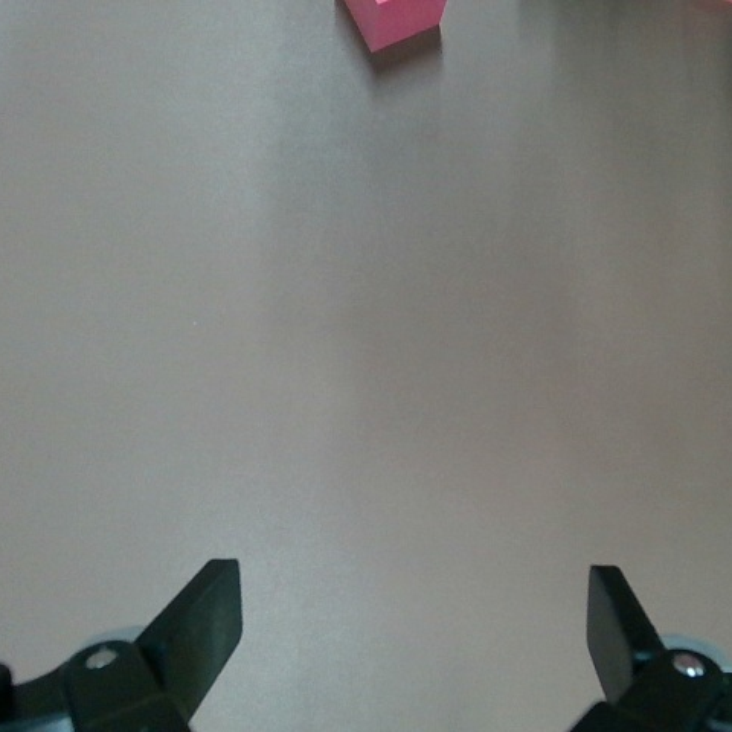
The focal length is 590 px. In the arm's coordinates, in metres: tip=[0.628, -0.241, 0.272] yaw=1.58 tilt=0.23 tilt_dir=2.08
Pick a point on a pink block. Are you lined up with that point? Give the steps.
Pink block: pixel (398, 26)
Going straight down, the gripper lands at: (364, 465)
Gap right in the picture ~ 0.028 m
Gap up in the picture ~ 0.317 m
Picture right, in the arm's axes = (cos(yaw), sin(yaw)) = (cos(1.58), sin(1.58)) = (-0.009, 1.000)
Picture up, in the arm's axes = (-sin(yaw), cos(yaw)) = (-1.000, -0.009)
Move = gap right * picture right + gap up * picture up = 0.028 * (-0.009, 1.000) + 0.317 * (-1.000, -0.009) = (-0.317, 0.025) m
Target = tip + move = (0.628, -0.241) + (-0.317, 0.025) = (0.311, -0.216) m
Distance to move = sqrt((-0.317)**2 + 0.025**2) = 0.318 m
Lined up (within 0.02 m)? 0.318 >= 0.02, so no
